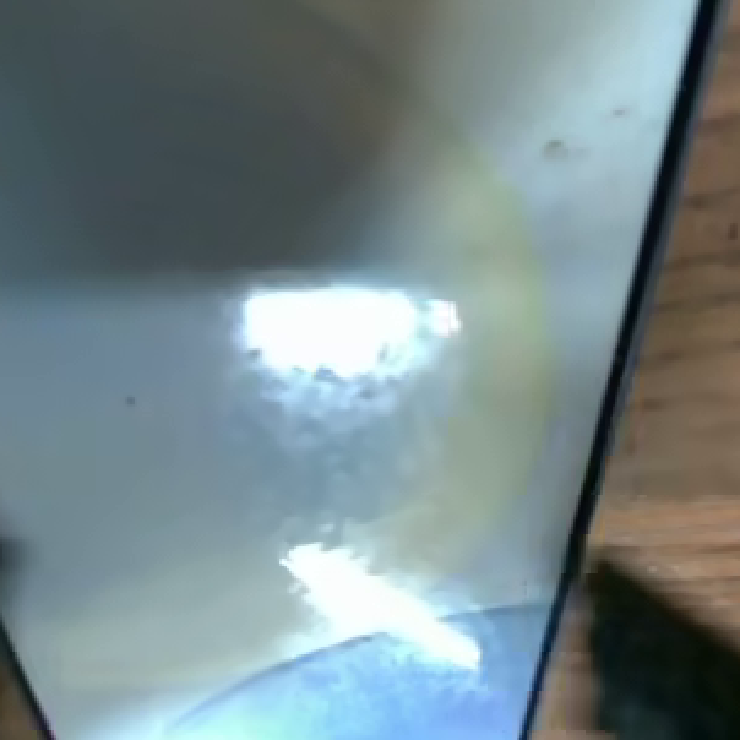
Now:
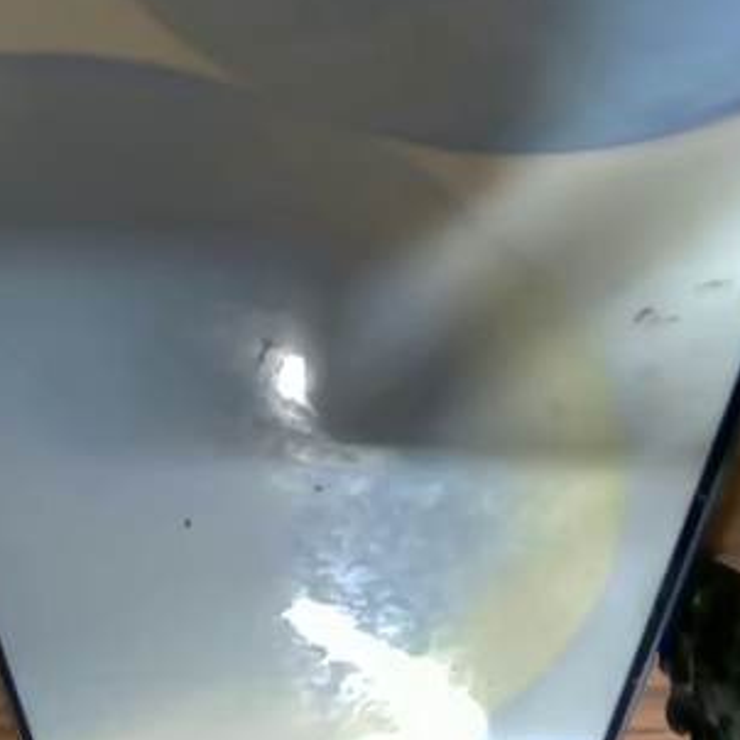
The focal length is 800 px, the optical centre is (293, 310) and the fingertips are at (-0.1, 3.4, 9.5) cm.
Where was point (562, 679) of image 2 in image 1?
[512, 533]
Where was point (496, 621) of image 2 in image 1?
[442, 481]
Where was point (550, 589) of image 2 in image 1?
[488, 445]
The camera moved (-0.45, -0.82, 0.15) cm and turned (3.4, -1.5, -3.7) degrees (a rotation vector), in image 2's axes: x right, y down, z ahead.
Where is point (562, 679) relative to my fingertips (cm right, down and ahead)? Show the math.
Match in image 1: (512, 533)
Lens distortion: small
With the camera's turn undone = (512, 533) rotated by (-3.4, 1.5, 3.7) degrees = (522, 602)
Shift in y = 602 - 679 = -77 px
Pixels from centre = 602 - 310 = 292 px
Depth = (focal length · move down - pixels from centre · move ahead) / shift = (800 · (-0.82) - 292 · 0.15) / (-77) = (-656 - 43.8) / (-77) = -699.8 / (-77) = 9.1 cm
Right of the camera = (x - centre x) · depth / focal length = (562 - 293) · 9.1 / 800 = 3.1 cm
Down from the camera = (y - centre y) · depth / focal length = (679 - 310) · 9.1 / 800 = 4.2 cm
Offset = (right, down, depth) - fingertips = (3.1, 4.2, 9.1) - (-0.1, 3.4, 9.5) = (3.2, 0.8, -0.4) cm
Between the fingers? maybe
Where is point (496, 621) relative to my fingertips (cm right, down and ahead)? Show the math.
Match in image 1: (442, 481)
Lens distortion: small
With the camera's turn undone = (442, 481) rotated by (-3.4, 1.5, 3.7) degrees = (453, 543)
Shift in y = 543 - 621 = -78 px
Pixels from centre = 543 - 310 = 233 px
Depth = (focal length · move down - pixels from centre · move ahead) / shift = (800 · (-0.82) - 233 · 0.15) / (-78) = (-656 - 34.95) / (-78) = -690.95 / (-78) = 8.9 cm
Right of the camera = (x - centre x) · depth / focal length = (496 - 293) · 8.9 / 800 = 2.3 cm
Down from the camera = (y - centre y) · depth / focal length = (621 - 310) · 8.9 / 800 = 3.5 cm
Offset = (right, down, depth) - fingertips = (2.3, 3.5, 8.9) - (-0.1, 3.4, 9.5) = (2.4, 0.1, -0.6) cm
Between the fingers? maybe
